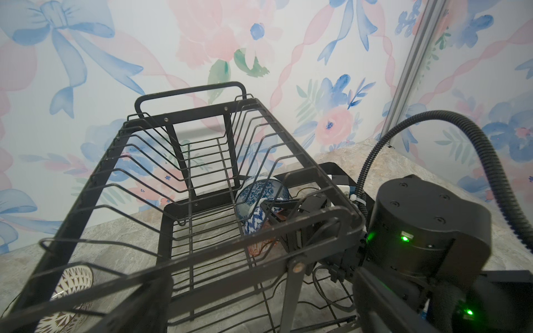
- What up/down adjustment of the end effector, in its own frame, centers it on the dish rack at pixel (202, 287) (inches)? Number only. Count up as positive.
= -0.5
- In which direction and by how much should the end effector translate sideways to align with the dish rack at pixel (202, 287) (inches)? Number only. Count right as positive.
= -1.3
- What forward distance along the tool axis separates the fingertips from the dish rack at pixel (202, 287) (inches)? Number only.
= 0.2
